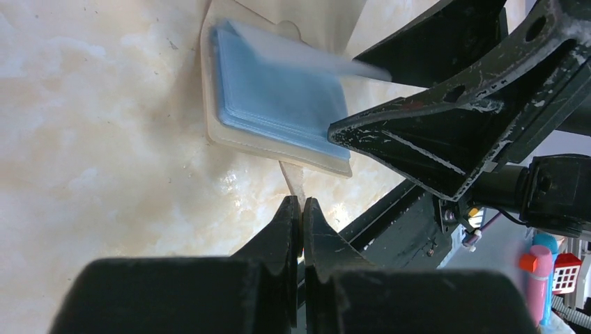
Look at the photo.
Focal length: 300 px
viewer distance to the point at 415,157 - 6.5 in
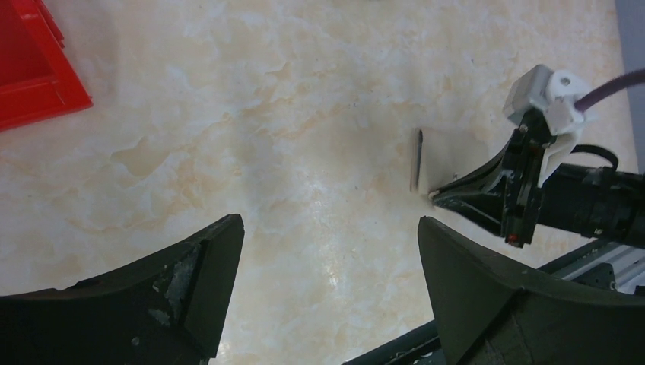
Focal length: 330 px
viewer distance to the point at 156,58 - 10.9 in
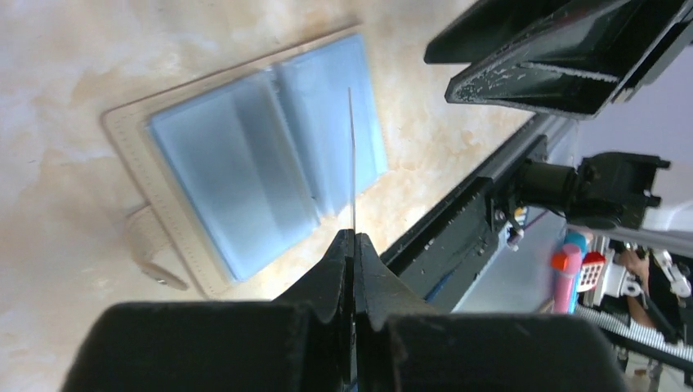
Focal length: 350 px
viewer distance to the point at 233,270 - 7.5 in
